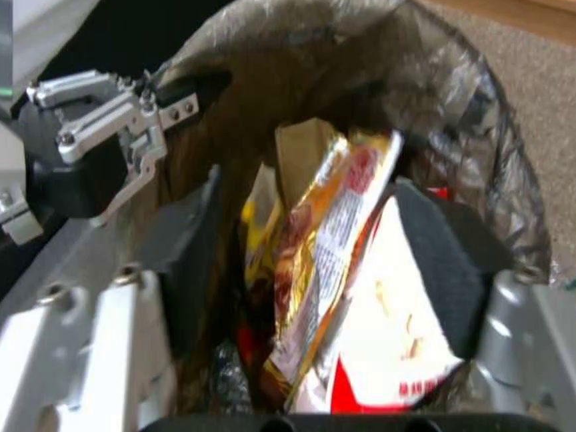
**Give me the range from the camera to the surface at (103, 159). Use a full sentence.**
From where the picture was taken, the surface at (103, 159) is about 17.9 cm away.

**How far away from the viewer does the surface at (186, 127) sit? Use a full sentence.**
The distance from the camera to the surface at (186, 127) is 21.9 cm.

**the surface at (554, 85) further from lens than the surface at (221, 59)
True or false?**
true

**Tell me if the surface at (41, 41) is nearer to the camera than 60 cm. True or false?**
true

